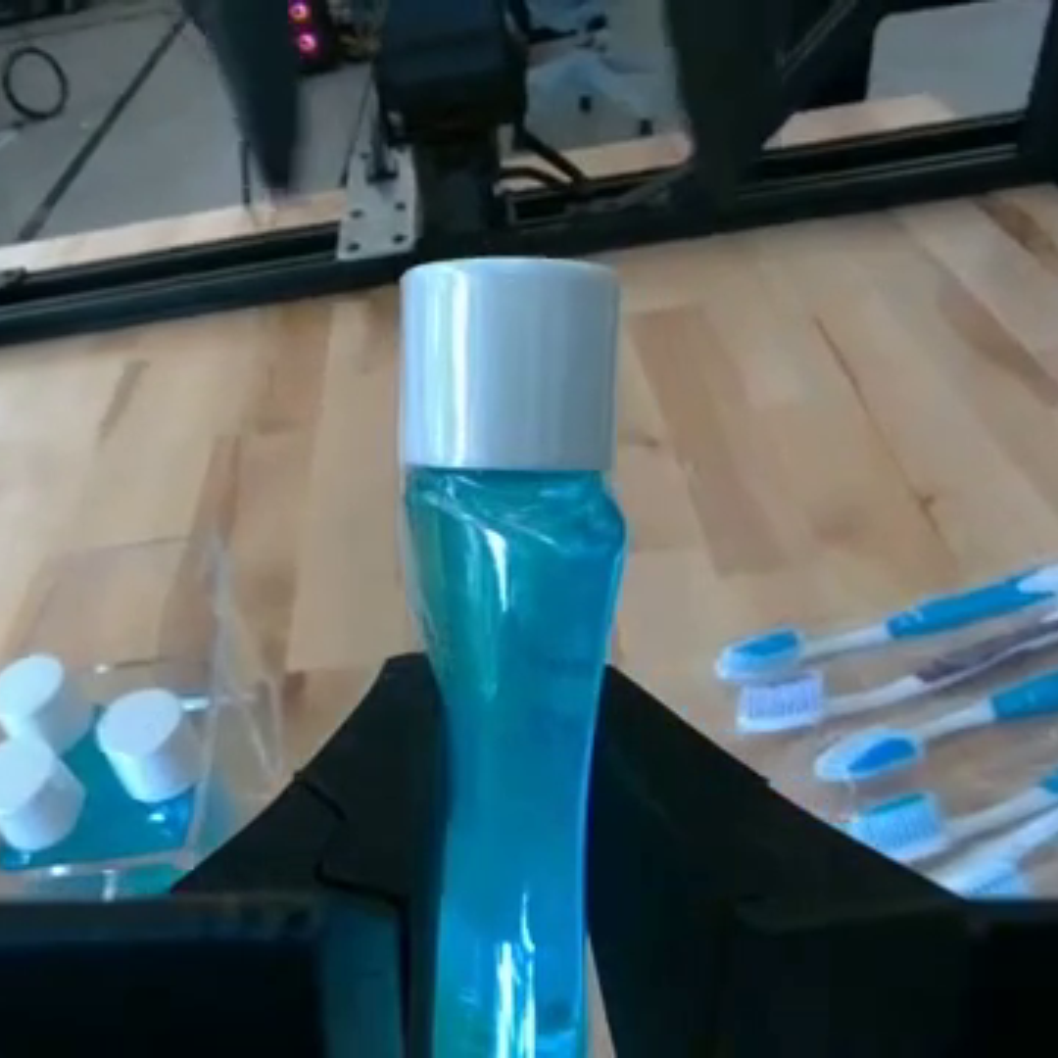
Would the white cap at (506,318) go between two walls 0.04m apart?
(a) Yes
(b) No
a
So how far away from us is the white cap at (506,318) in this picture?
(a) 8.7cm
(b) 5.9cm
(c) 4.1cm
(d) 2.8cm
a
